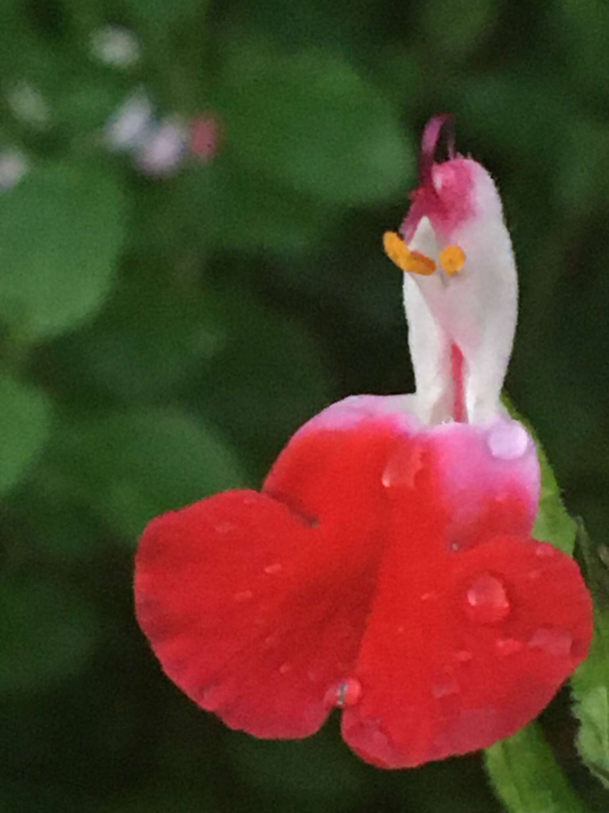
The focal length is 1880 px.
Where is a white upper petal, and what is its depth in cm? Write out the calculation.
Location: (463, 303)
Opposite edges: (468, 420), (472, 162)
Apparent size = √((472 - 468)² + (420 - 162)²) = 258 px
Actual size ≈ 1.2 cm
Distance = focal length · actual size / apparent size = 1880 · 1.2 / 258 = 8.7 cm
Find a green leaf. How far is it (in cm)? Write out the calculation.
Location: (141, 463)
Opposite edges: (47, 462), (240, 467)
Apparent size = √((240 - 47)² + (467 - 462)²) = 193 px
Actual size ≈ 1.2 cm
Distance = focal length · actual size / apparent size = 1880 · 1.2 / 193 = 11.7 cm
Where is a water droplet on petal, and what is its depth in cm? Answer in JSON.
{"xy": [487, 600], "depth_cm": 7.5}
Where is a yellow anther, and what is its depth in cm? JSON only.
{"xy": [406, 255], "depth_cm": 8.5}
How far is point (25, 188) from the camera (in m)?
0.11
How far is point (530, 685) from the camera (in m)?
0.07
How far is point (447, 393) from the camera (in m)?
0.09
